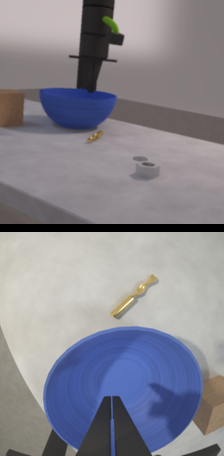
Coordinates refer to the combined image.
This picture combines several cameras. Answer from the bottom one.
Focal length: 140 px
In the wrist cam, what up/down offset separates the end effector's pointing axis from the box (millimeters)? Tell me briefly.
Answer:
42 mm down in the tool frame.
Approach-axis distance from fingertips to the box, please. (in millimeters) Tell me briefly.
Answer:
Something like 14 mm.
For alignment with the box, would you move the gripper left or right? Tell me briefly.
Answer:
My answer: right.
